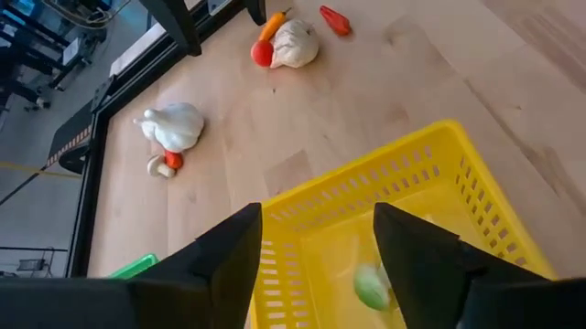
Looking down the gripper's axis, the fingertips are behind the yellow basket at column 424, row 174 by 85 millimetres.
